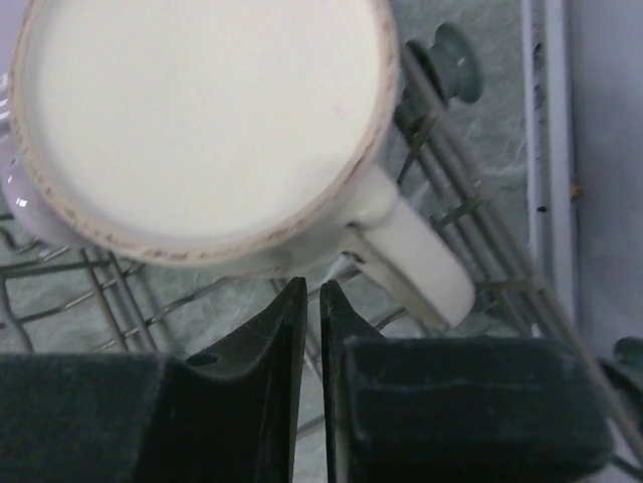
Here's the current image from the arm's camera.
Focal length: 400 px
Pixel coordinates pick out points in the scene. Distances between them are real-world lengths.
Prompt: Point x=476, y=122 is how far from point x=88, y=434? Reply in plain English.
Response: approx 22.1 cm

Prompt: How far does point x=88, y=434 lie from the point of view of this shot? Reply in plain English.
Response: 3.4 cm, roughly.

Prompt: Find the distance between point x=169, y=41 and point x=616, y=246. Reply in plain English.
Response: Best guess: 23.3 cm.

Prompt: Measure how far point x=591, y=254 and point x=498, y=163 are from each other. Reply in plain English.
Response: They're about 8.0 cm apart.

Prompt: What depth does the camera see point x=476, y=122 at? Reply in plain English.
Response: Looks like 21.4 cm.

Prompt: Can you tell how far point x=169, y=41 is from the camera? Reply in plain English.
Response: Somewhere near 10.1 cm.

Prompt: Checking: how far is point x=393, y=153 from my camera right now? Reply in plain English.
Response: Depth: 20.9 cm.

